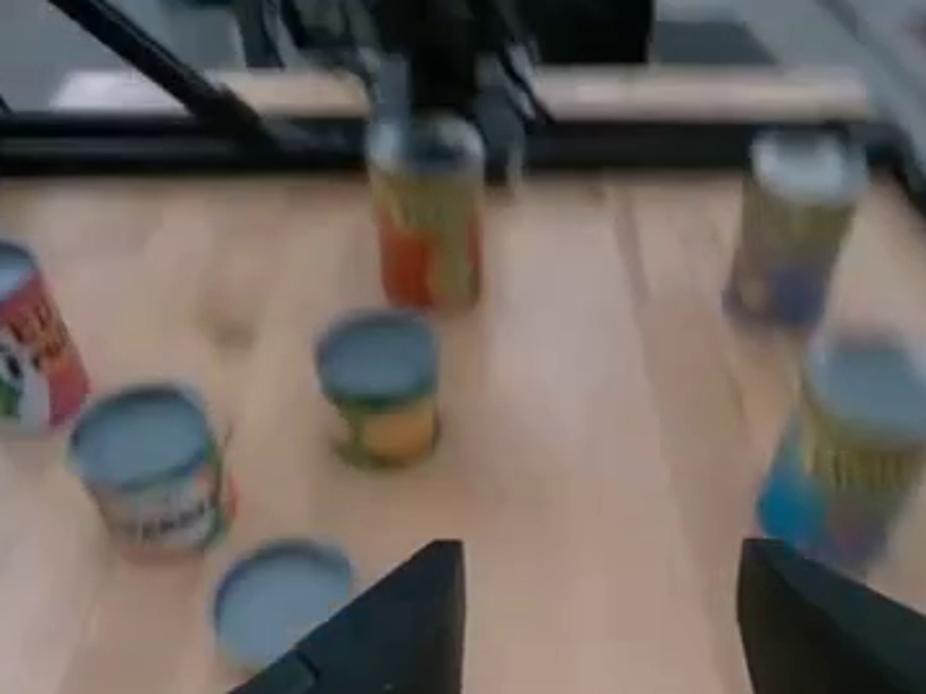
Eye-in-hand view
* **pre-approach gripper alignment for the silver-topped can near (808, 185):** right: 14.2 cm, up: 2.6 cm
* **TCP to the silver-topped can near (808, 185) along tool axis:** 40.0 cm
